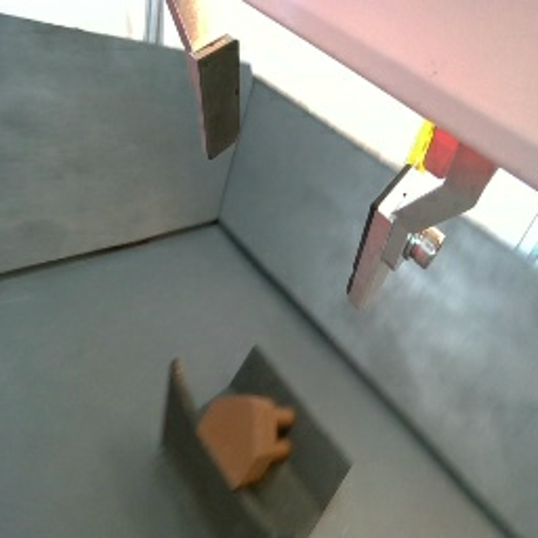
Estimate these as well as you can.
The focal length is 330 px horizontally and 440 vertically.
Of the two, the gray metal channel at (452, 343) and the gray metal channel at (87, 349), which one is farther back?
gray metal channel at (452, 343)
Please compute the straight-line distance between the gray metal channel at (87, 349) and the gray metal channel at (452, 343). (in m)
0.389
